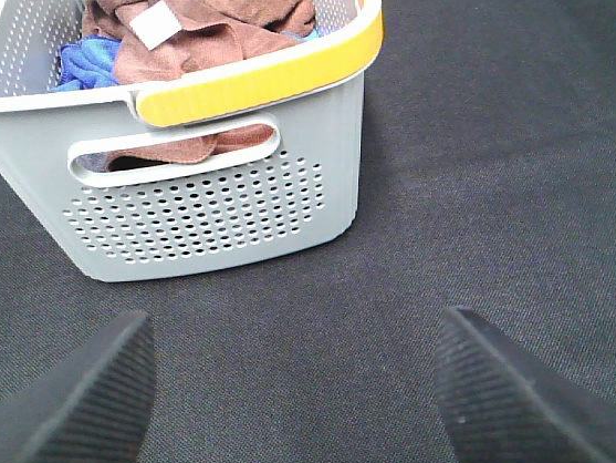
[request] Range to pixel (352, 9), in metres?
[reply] Its depth is about 0.362 metres.
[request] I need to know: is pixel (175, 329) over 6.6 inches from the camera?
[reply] Yes.
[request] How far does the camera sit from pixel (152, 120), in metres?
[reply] It's about 0.283 metres away.
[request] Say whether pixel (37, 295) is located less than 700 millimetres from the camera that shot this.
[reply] Yes.
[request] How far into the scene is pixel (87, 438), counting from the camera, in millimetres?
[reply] Approximately 87 millimetres.
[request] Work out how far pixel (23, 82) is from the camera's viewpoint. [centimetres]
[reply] The depth is 41.9 centimetres.
